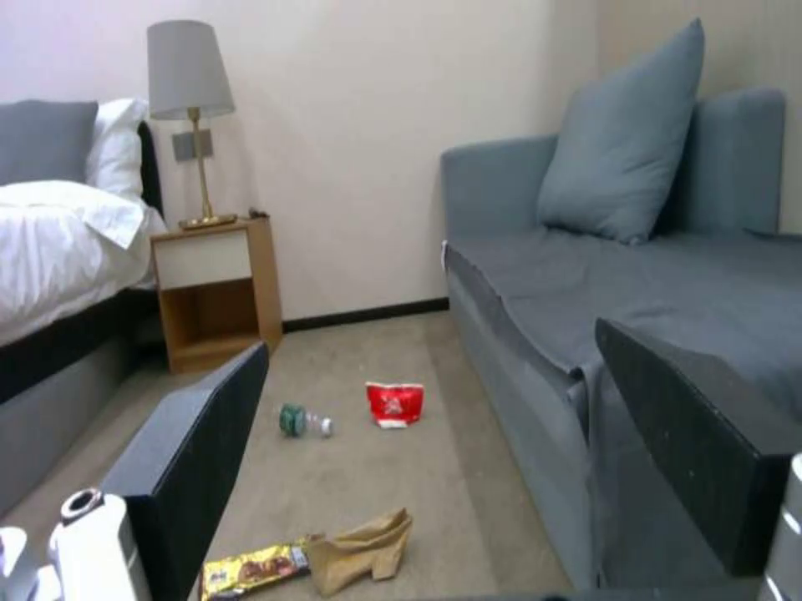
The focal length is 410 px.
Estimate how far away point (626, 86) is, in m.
1.24
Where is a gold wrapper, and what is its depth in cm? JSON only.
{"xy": [226, 578], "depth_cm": 71.7}
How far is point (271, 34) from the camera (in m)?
1.82
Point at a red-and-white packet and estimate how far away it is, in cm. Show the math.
Location: (397, 403)
Edge pixels: (369, 405), (422, 405)
Size in the image = 422 - 369 = 53 px
Physical size ≈ 14.7 cm
Distance = focal length * physical size / size in the image = 410 * 14.7 / 53 = 113.7 cm
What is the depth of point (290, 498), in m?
0.92
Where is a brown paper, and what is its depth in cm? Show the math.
Location: (372, 547)
Edge pixels: (311, 574), (407, 539)
Size in the image = sqrt((407 - 311)^2 + (574 - 539)^2) = 102 px
Physical size ≈ 16.8 cm
Distance = focal length * physical size / size in the image = 410 * 16.8 / 102 = 67.5 cm
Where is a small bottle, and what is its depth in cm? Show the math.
Location: (296, 420)
Edge pixels: (279, 420), (331, 421)
Size in the image = sqrt((331 - 279)^2 + (421 - 420)^2) = 52 px
Physical size ≈ 14.8 cm
Distance = focal length * physical size / size in the image = 410 * 14.8 / 52 = 116.7 cm
